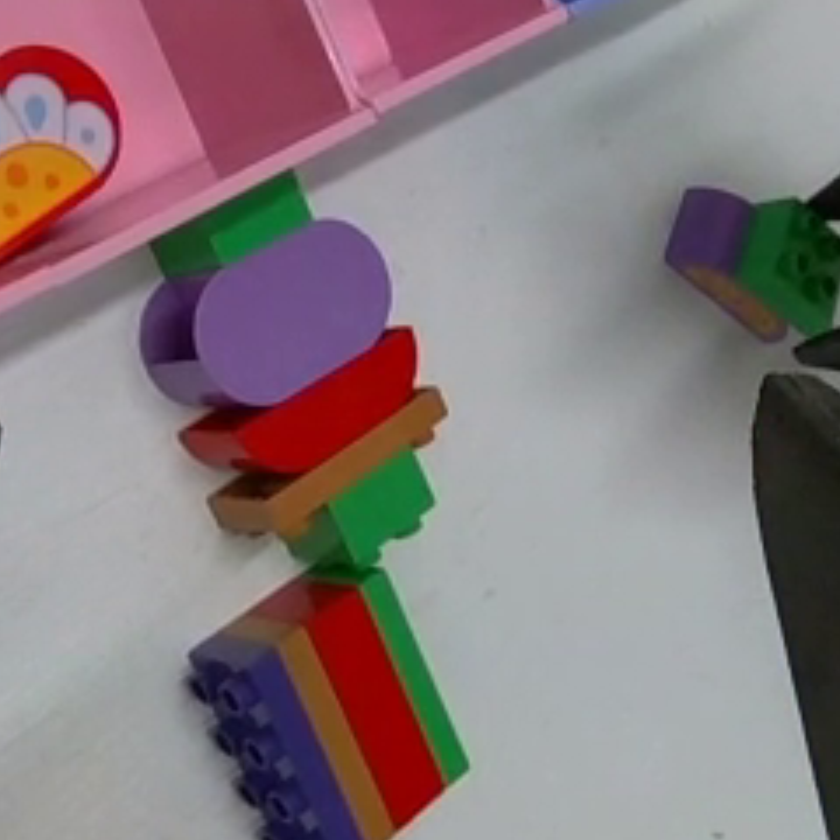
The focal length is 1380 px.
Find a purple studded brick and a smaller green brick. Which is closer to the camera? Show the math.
Purple studded brick: pixel (257, 330), depth: about 35.4 cm
Smaller green brick: pixel (796, 253), depth: about 48.7 cm
Compare the depths: 35.4 < 48.7
Closer to the camera: purple studded brick
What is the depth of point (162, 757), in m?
0.358
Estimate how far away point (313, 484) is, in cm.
35.8
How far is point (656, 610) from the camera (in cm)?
47.4
